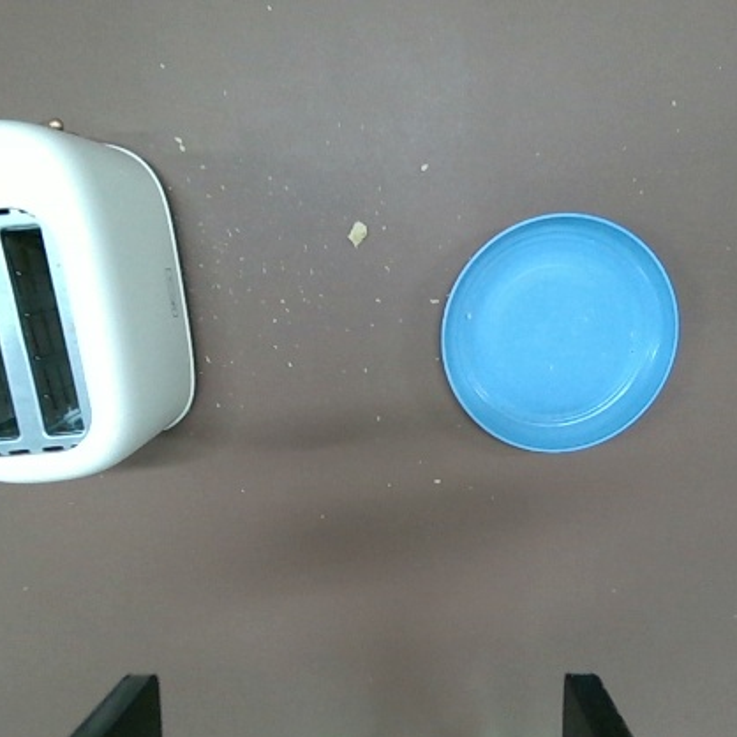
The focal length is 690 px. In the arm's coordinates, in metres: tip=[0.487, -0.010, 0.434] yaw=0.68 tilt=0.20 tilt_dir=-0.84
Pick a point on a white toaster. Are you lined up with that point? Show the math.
White toaster: at (27, 237)
Where the gripper would land: (389, 355)
Offset right in the image ≈ -0.224 m
Offset up in the image ≈ 0.106 m
Image right, in the arm's axes = (cos(yaw), sin(yaw)) = (cos(0.68), sin(0.68)) = (0.778, 0.629)
Image up, in the arm's axes = (-sin(yaw), cos(yaw)) = (-0.629, 0.778)
Move = offset right · image right + offset up · image up = -0.224 · (0.778, 0.629) + 0.106 · (-0.629, 0.778) = (-0.241, -0.058) m
Target = tip + move = (0.487, -0.010) + (-0.241, -0.058) = (0.246, -0.068) m
Length of the move = √((-0.241)² + (-0.058)²) = 0.248 m
Lined up (within 0.02 m)? 0.248 ≥ 0.02, so no
